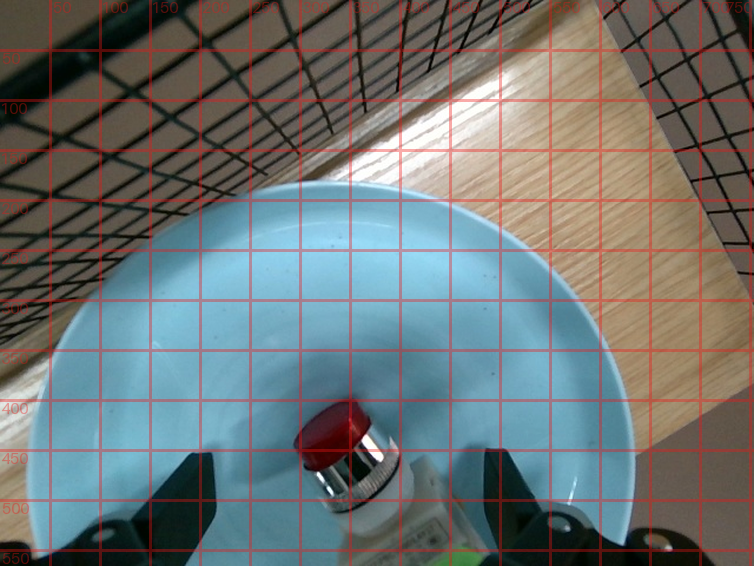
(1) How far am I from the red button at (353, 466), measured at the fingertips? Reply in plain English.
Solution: Around 3.5 centimeters, I'd say.
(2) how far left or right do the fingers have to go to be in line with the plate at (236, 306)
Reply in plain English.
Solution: Best guess: 3.7 centimeters left.
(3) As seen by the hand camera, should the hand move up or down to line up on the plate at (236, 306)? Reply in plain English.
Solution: That's a move up.
